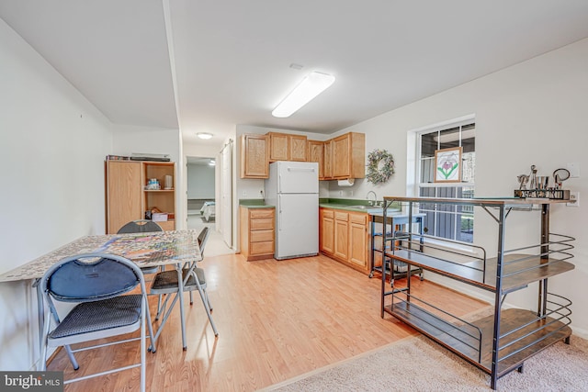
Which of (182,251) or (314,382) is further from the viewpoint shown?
(182,251)

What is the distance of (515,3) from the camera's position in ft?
5.25

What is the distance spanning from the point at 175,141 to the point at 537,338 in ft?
15.5

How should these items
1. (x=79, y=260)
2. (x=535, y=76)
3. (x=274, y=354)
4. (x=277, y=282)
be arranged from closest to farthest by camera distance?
(x=79, y=260)
(x=274, y=354)
(x=535, y=76)
(x=277, y=282)

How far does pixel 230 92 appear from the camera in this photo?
3.06 meters

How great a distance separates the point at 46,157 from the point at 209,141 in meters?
4.51

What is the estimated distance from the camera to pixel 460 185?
296cm

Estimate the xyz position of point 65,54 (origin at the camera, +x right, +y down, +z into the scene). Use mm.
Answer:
(-1683, -1043, 1803)

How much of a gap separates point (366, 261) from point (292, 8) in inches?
121

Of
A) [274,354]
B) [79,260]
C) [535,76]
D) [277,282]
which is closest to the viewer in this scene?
[79,260]

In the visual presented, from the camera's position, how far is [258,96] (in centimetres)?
320

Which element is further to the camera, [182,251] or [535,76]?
[535,76]

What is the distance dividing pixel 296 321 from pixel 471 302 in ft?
6.40

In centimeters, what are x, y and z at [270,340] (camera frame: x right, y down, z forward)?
(-19, 118, 201)

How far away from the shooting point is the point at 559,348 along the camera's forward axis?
1889 mm

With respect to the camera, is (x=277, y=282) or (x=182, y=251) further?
(x=277, y=282)

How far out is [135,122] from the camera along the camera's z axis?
362cm

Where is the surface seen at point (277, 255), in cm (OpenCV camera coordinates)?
(-28, 103, 422)

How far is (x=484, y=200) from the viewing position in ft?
5.06

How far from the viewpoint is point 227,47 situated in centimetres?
211

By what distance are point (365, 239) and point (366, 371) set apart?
204cm

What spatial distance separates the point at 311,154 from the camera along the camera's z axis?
495 cm

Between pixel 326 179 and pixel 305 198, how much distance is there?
2.86ft
